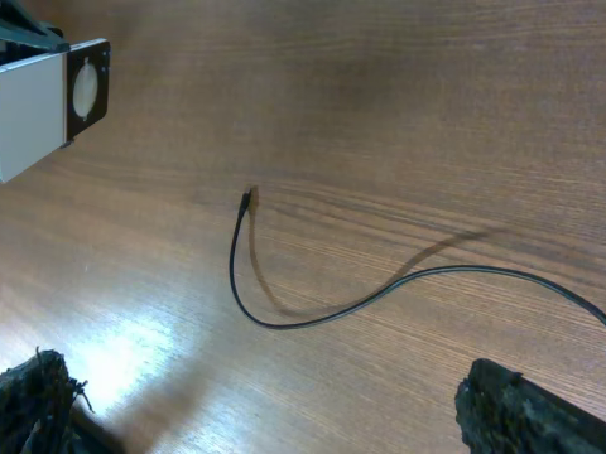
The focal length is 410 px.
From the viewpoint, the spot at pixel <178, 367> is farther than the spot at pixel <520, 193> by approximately 12.8 cm.
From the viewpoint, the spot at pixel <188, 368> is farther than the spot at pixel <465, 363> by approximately 12.1 cm.
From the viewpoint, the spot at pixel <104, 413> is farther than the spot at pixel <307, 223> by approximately 9.4 cm.
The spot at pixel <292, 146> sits 42.4 cm from the camera.
